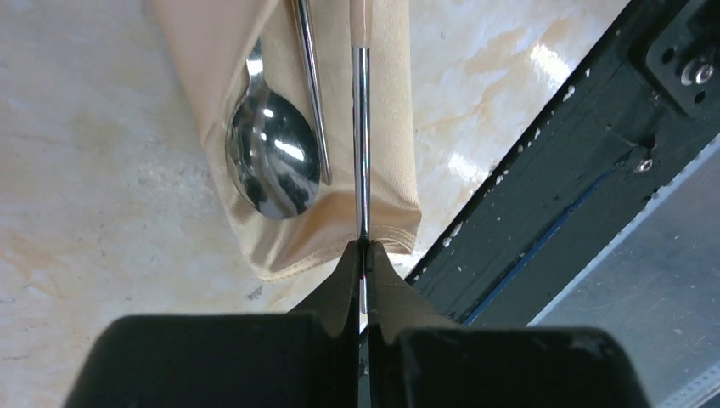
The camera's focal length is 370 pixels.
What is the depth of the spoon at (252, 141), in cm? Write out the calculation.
Physical size ≈ 3.4 cm
Edges: (226, 157), (301, 114)
Apparent size = √((301 − 226)² + (157 − 114)²) = 86 px
Distance = focal length × physical size ÷ apparent size = 370 × 3.4 ÷ 86 = 14.6 cm
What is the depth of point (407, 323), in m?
0.07
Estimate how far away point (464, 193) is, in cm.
19.9
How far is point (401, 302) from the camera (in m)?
0.09
